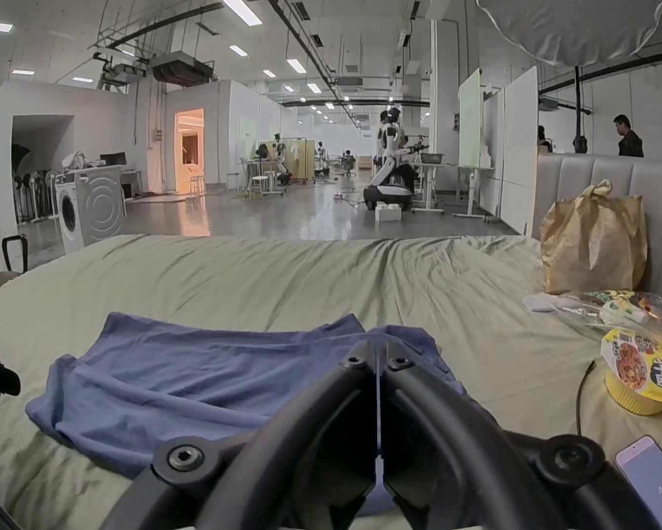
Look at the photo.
In three-dimensional space, how far apart are the spot at (350,33) and the spot at (434,409) in feet? Digits only.
25.9
From this vantage point, how far off is the spot at (419,210) in feet? Digits only.
12.7
The spot at (608,114) is how far from the camera in feet? Digits only.
12.7
what is distance of the spot at (350,33) to the camera
I need it in feet. Digits only.
17.7
Camera-to-spot at (466,155) range in feet? Digits only.
11.6
